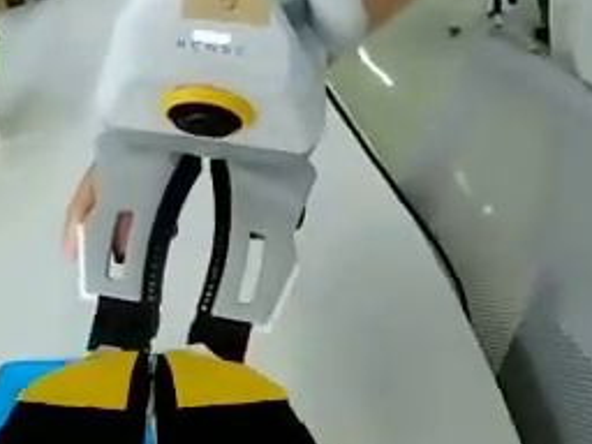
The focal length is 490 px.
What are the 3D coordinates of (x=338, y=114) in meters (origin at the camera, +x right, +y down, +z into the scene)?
(0.056, -0.130, 0.599)

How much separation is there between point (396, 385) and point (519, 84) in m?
0.241

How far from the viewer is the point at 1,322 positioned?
0.367 metres

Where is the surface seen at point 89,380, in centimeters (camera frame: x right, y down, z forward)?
(-4.2, 3.6, 9.5)

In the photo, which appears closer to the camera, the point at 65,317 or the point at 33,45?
the point at 65,317

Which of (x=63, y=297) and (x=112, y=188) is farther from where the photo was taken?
(x=63, y=297)

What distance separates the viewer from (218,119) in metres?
0.137

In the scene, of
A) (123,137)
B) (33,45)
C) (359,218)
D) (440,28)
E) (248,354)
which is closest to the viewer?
(123,137)

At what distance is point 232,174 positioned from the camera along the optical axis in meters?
0.181

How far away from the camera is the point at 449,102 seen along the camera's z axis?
0.435m

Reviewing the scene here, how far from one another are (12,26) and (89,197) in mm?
1393

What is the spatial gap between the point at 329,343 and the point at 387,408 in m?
0.069

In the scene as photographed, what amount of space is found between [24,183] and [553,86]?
1.891 ft

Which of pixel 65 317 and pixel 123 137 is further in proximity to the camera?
pixel 65 317

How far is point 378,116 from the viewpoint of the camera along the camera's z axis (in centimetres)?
218.7

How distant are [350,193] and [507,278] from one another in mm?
184

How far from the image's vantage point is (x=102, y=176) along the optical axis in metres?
0.173

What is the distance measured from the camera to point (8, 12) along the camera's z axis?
4.601 ft

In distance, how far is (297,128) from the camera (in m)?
0.152

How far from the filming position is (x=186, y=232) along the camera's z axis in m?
0.453

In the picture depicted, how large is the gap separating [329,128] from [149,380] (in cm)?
49.3

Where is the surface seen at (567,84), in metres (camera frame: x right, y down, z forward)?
(0.212, -0.087, 0.318)

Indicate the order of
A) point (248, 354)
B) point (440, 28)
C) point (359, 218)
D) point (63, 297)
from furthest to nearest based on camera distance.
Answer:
point (440, 28), point (359, 218), point (63, 297), point (248, 354)
